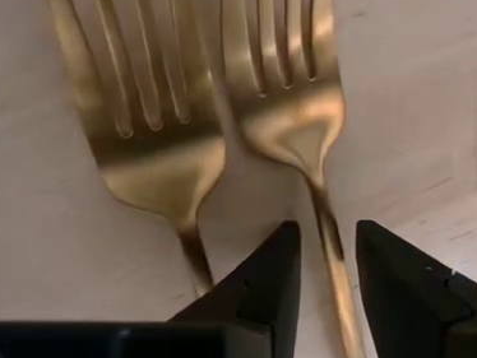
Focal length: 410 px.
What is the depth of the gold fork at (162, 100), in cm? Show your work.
Physical size ≈ 2.5 cm
Opposite edges: (82, 123), (212, 86)
Apparent size = sqrt((212 - 82)^2 + (123 - 86)^2) = 135 px
Distance from the camera = focal length * physical size / apparent size = 410 * 2.5 / 135 = 7.6 cm
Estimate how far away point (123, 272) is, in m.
0.09
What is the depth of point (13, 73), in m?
0.07
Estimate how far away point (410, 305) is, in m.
0.07
